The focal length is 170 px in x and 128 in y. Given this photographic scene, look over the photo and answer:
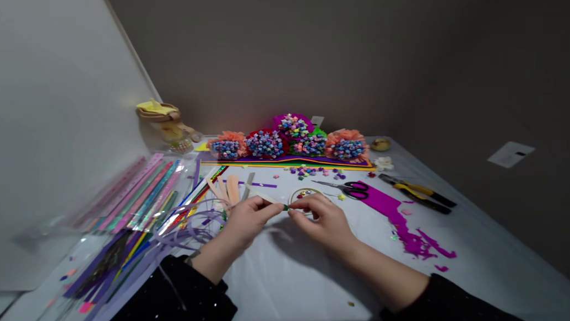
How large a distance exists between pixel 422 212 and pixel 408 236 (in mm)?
92

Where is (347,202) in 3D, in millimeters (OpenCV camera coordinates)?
(138, 126, 397)

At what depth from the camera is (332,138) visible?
0.509 metres

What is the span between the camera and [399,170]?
500 millimetres

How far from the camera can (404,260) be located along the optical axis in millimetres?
303

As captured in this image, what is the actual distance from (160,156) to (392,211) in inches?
24.33

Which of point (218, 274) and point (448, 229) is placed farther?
point (448, 229)

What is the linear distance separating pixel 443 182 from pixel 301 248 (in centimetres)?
42.9

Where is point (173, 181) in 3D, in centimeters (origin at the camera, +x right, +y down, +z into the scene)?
(-27.7, 6.8, 41.0)

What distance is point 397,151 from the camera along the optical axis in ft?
1.962

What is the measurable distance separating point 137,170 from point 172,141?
13.9 centimetres

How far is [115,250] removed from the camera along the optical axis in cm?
26.9

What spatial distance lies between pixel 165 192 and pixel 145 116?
0.257 meters

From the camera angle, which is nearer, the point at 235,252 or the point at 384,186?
the point at 235,252

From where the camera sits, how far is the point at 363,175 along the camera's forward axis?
48.3 cm

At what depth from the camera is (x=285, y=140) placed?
0.481 meters

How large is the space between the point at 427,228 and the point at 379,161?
9.03 inches

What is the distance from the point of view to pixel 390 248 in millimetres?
320

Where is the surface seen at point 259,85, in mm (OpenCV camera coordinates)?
(-166, -623, 1089)

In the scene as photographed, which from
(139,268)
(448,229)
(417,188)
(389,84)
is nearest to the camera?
(139,268)

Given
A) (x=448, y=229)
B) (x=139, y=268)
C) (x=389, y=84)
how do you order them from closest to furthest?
1. (x=139, y=268)
2. (x=448, y=229)
3. (x=389, y=84)

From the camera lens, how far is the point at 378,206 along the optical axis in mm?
392

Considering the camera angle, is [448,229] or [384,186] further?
[384,186]
